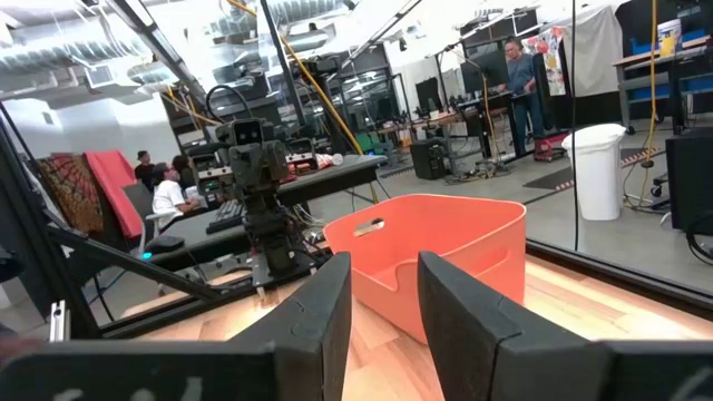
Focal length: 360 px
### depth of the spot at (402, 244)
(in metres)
The depth is 0.628 metres.

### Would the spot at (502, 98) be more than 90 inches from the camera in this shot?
yes

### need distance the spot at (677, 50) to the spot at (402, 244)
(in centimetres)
About 269.0 centimetres apart.

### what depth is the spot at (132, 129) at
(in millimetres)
Somewhere near 4009 millimetres.

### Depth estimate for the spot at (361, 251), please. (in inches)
23.5 inches, roughly.

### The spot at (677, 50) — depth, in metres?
Maybe 2.223 metres.

